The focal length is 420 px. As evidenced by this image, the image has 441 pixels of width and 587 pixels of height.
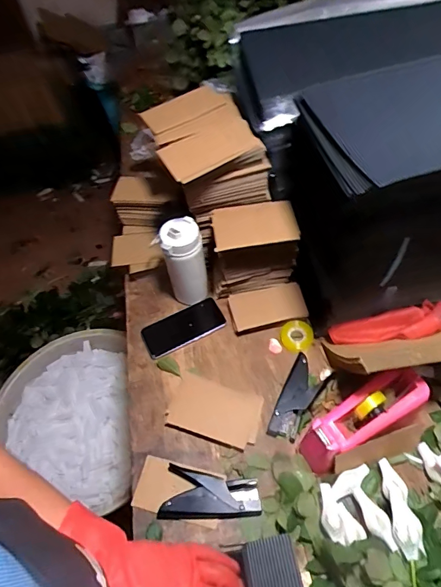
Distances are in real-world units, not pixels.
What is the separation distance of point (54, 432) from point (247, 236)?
2.984 feet

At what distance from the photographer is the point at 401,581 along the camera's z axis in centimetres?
52.9

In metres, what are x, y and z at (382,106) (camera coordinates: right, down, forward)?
(0.223, -0.258, 0.581)

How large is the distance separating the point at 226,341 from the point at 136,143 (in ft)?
1.747

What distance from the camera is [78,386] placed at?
1.325 metres

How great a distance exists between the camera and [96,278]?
5.940ft

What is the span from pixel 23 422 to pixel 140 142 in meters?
0.884

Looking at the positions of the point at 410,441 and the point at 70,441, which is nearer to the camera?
the point at 410,441

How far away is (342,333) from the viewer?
735mm

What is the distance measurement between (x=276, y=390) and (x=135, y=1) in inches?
101.08

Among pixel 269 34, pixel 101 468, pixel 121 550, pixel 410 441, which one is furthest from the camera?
pixel 101 468

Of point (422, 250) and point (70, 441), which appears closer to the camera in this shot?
point (422, 250)

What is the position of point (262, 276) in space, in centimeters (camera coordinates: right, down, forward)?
(8.2, -3.3, 82.3)

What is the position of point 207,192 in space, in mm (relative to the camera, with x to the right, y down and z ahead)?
(-22, -173, 723)

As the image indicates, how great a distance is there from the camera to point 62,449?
48.22 inches

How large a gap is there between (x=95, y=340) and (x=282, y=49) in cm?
100.7

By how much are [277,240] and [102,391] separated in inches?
33.55

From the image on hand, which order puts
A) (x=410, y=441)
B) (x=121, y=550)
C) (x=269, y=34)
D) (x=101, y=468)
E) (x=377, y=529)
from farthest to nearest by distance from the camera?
(x=101, y=468) → (x=269, y=34) → (x=410, y=441) → (x=377, y=529) → (x=121, y=550)

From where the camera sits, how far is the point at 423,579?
0.531m

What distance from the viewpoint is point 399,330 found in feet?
2.325

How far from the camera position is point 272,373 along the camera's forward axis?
0.773 meters

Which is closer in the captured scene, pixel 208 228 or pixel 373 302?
pixel 373 302

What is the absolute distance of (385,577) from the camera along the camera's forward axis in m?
0.530
